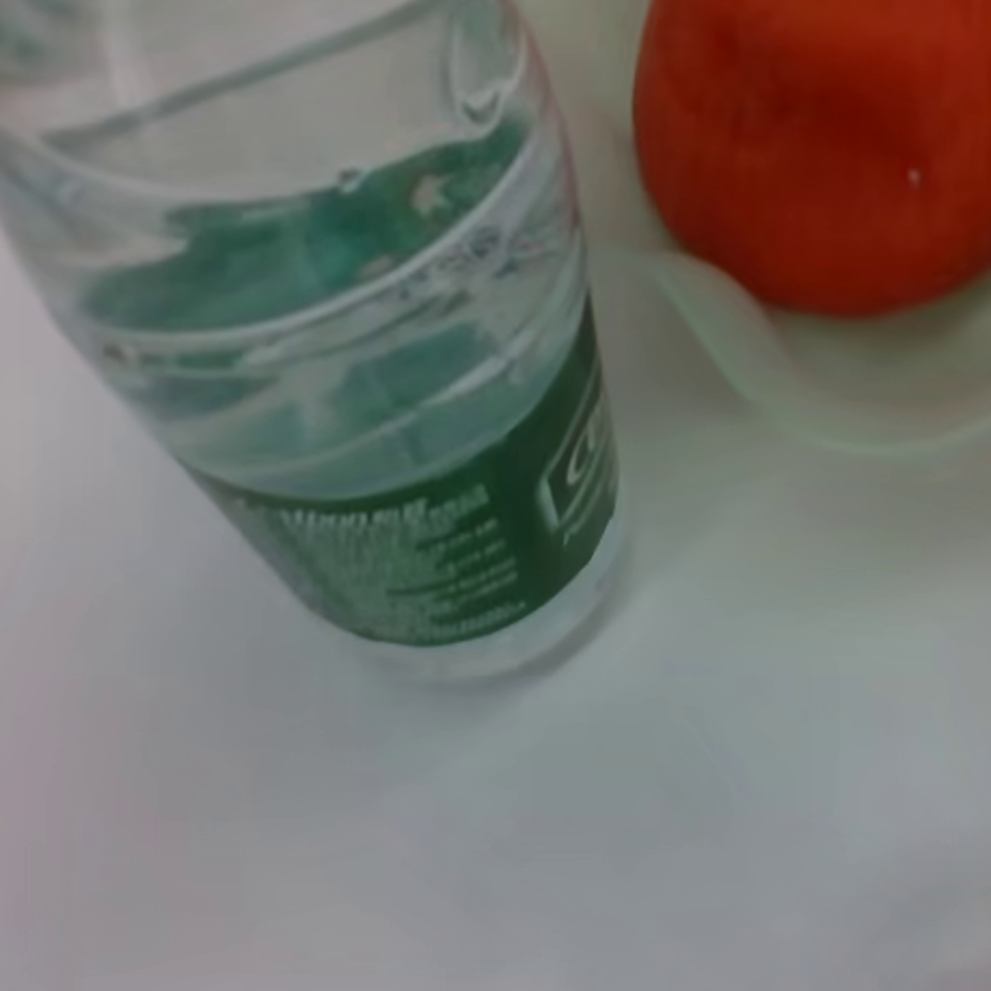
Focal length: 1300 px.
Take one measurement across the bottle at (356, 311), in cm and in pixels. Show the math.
Physical size ≈ 5.7 cm
Edge pixels: (83, 353), (585, 277)
Size in the image = √((585 − 83)² + (353 − 277)²) = 508 px
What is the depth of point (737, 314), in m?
0.206
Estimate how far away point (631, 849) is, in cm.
21.5
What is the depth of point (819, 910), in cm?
21.0
